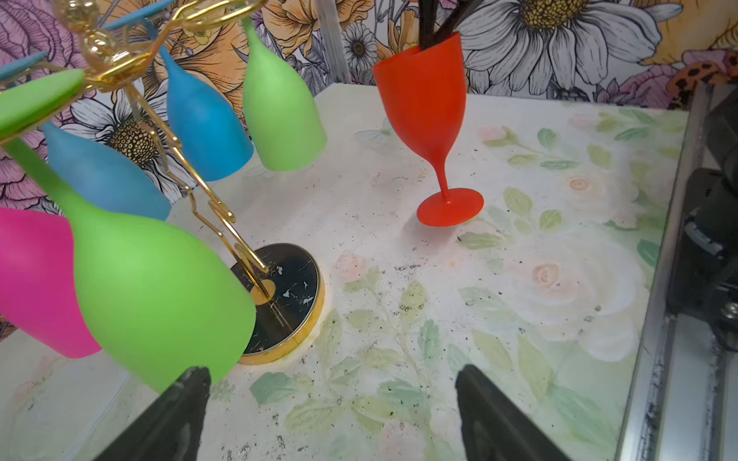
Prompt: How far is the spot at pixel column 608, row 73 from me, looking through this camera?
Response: Roughly 0.575 m

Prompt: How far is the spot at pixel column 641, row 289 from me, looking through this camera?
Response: Roughly 0.336 m

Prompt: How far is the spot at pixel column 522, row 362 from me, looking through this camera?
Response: Roughly 0.309 m

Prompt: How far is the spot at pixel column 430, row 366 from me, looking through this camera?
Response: Roughly 0.318 m

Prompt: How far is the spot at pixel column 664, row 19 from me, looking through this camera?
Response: Roughly 0.498 m

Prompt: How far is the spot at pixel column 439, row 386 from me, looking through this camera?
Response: Roughly 0.306 m

